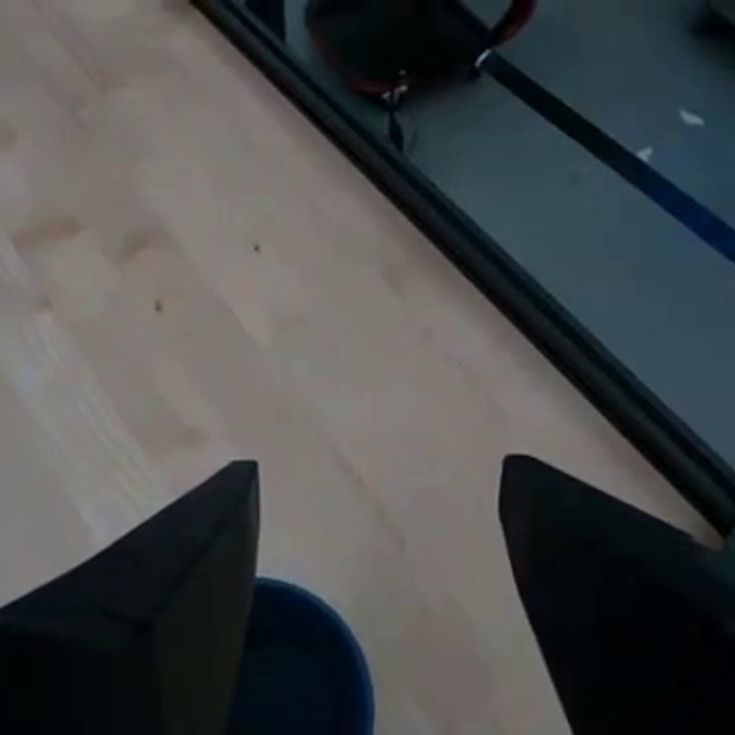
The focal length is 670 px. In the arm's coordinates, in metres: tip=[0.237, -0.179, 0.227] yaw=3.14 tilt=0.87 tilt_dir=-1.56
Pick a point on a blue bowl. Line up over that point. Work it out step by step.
Blue bowl: at (307, 658)
Where the gripper would land: (351, 612)
Error right in the image ≈ -0.015 m
Error up in the image ≈ -0.011 m
Image right, in the arm's axes = (cos(yaw), sin(yaw)) = (cos(3.14), sin(3.14)) = (-1.000, 0.002)
Image up, in the arm's axes = (-sin(yaw), cos(yaw)) = (-0.002, -1.000)
Move = error right × image right + error up × image up = -0.015 × (-1.000, 0.002) + (-0.011) × (-0.002, -1.000) = (0.015, 0.011) m
Target = tip + move = (0.237, -0.179) + (0.015, 0.011) = (0.252, -0.168) m
Distance to move = √(0.015² + 0.011²) = 0.019 m
Lined up to begin with (within 0.02 m)? 0.019 < 0.02, so yes
